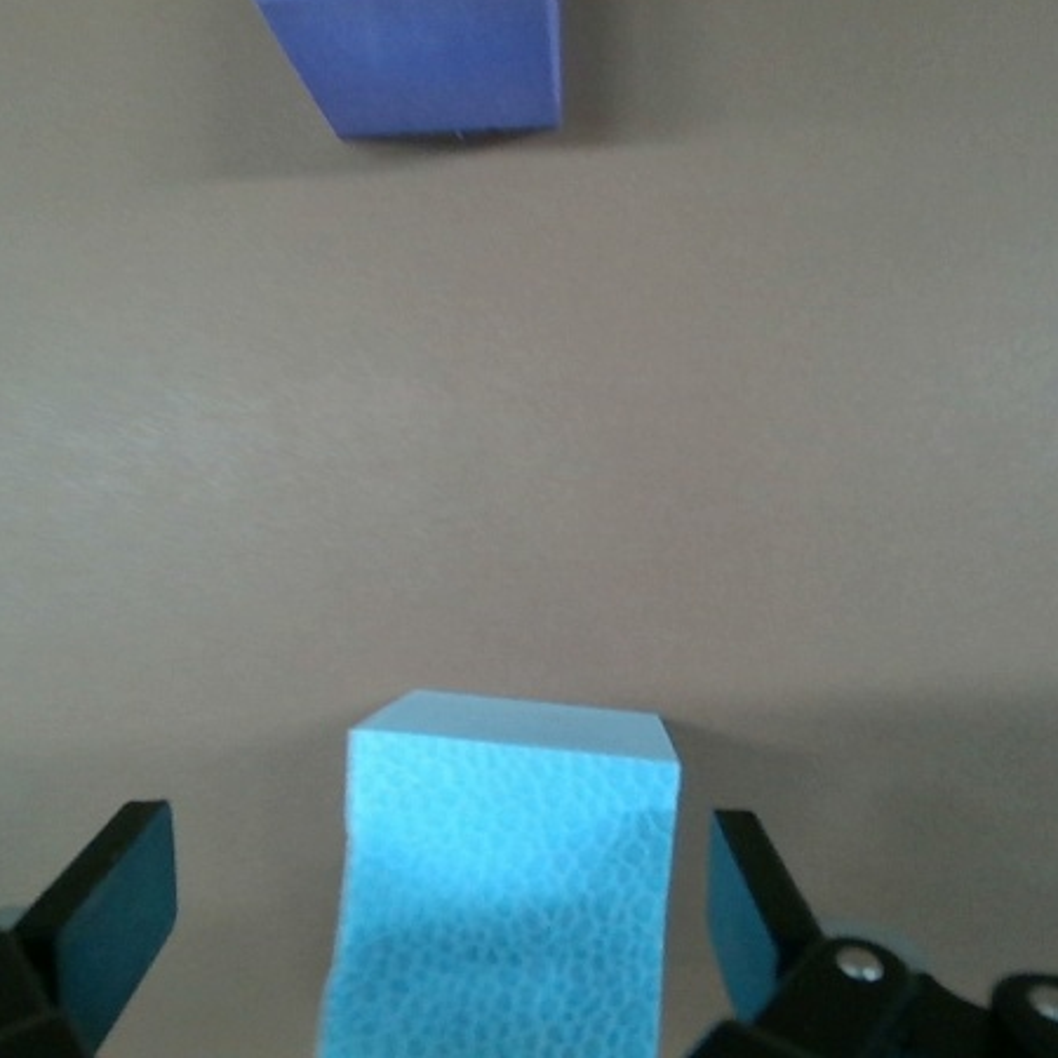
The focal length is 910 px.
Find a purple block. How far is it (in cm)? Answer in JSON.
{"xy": [412, 27], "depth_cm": 18.6}
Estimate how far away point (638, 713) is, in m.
0.22
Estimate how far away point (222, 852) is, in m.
0.23
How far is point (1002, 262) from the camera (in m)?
0.22
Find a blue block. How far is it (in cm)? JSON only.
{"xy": [504, 873], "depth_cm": 16.1}
